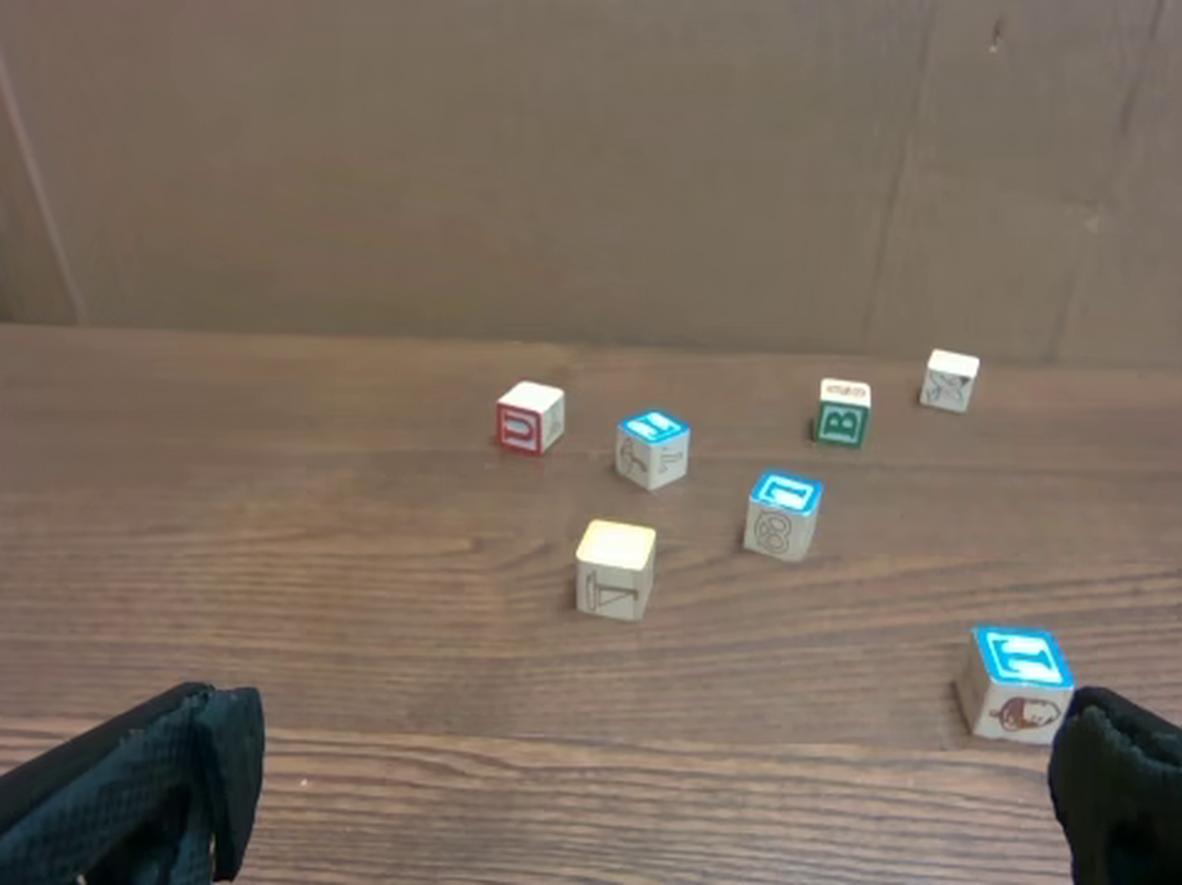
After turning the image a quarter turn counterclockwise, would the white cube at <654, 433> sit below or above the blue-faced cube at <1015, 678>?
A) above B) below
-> B
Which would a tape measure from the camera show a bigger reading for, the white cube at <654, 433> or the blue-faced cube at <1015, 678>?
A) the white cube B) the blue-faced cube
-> A
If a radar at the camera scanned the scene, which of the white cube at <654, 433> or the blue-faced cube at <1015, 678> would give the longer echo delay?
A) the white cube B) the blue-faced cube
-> A
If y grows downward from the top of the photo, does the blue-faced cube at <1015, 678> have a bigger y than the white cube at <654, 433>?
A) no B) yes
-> B
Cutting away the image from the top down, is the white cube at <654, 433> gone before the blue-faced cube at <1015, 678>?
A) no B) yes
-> B
